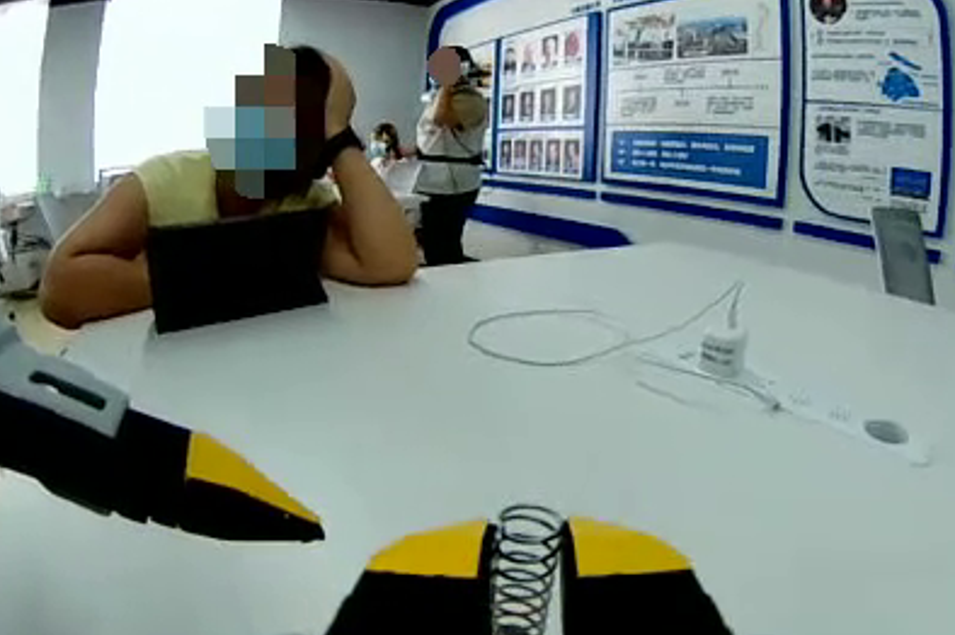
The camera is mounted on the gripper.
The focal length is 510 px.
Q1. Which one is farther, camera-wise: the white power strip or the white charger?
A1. the white charger

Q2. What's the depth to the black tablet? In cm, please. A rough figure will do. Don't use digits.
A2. forty-nine centimetres

